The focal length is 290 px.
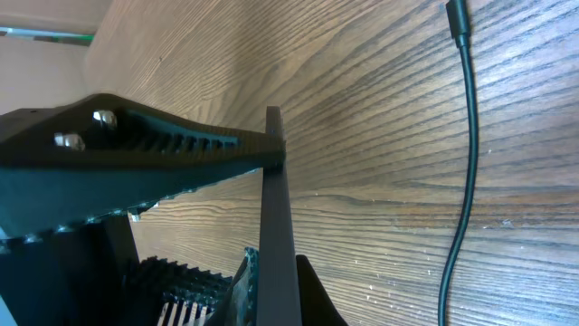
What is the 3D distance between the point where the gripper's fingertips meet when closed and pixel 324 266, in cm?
19.1

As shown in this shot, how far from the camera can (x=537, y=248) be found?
0.158 meters

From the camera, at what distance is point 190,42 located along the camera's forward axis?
1.194 ft

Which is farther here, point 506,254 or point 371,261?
point 371,261

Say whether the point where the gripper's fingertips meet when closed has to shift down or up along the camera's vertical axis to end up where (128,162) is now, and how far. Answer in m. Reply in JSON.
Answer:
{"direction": "up", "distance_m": 0.035}

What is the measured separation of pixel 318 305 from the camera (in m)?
0.062

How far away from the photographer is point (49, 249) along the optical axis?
0.309 ft

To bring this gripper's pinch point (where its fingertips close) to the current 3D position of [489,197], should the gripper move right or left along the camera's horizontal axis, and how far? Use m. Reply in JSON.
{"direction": "right", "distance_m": 0.119}

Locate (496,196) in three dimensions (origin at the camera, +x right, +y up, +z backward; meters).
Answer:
(0.120, -0.020, -0.167)

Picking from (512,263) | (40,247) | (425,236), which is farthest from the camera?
(425,236)

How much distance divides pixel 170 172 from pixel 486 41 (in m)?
0.174

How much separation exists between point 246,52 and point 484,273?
0.877 feet

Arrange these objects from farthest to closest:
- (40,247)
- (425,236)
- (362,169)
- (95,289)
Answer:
(362,169), (425,236), (95,289), (40,247)

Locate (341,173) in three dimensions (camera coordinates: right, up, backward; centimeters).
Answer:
(4.5, -1.0, -24.0)

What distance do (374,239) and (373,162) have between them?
0.061 metres

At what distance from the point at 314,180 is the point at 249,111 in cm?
10.4

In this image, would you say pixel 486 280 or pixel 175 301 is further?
pixel 486 280

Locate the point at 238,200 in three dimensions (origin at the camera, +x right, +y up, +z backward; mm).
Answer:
(-58, -47, -351)

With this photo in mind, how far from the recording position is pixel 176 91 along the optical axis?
1.347 feet

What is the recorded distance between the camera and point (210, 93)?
35.3cm

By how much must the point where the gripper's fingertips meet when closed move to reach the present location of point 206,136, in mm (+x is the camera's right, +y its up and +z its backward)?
(-28, 44, -8)

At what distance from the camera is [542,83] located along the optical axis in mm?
146

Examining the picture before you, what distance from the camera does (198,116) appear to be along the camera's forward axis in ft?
1.248

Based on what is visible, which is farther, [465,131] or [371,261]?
[371,261]

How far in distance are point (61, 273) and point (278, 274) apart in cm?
8.4

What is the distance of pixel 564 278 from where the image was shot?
153 millimetres

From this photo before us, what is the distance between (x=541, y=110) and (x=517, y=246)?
0.076m
